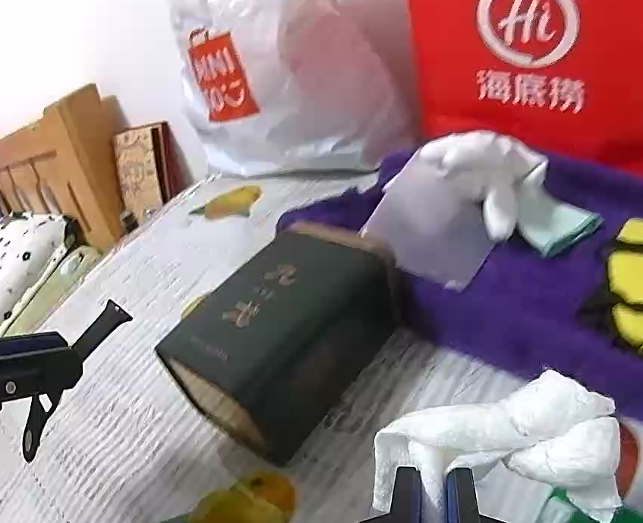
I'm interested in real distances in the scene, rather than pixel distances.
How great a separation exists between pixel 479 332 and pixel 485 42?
0.27m

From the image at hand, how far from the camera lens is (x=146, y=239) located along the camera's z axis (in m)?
0.49

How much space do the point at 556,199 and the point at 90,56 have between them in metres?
0.96

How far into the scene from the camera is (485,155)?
0.31 meters

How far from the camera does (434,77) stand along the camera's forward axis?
416mm

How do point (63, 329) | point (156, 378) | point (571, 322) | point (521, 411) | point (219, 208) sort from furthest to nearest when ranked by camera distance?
1. point (219, 208)
2. point (63, 329)
3. point (156, 378)
4. point (571, 322)
5. point (521, 411)

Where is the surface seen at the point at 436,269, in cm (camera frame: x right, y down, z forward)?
(7.5, 0.5, 30.0)

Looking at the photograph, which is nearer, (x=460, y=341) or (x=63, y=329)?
(x=460, y=341)

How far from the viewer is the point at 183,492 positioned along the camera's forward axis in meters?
0.23

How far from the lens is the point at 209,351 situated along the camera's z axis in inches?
8.65

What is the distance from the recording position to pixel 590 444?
0.315 feet

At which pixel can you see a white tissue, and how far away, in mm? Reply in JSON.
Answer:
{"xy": [515, 437], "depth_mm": 103}

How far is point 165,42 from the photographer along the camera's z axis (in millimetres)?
733

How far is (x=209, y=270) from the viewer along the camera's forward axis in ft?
1.31

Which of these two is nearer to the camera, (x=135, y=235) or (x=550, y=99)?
(x=550, y=99)

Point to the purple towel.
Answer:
(576, 316)

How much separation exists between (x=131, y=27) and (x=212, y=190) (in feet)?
1.61

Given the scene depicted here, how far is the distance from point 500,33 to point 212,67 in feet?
0.87

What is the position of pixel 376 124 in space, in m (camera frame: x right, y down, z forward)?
(0.050, -0.139, 0.458)
